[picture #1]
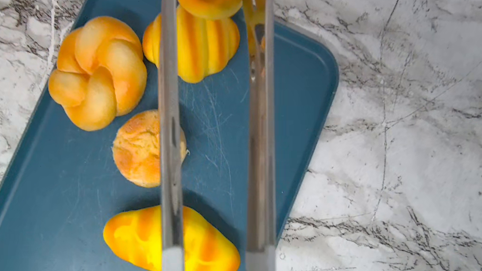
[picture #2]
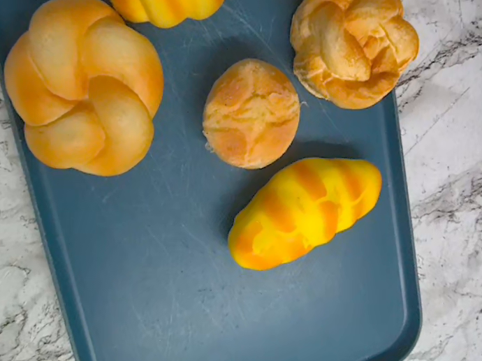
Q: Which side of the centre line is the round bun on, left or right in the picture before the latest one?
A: Left.
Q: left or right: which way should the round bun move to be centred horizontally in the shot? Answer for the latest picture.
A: Left.
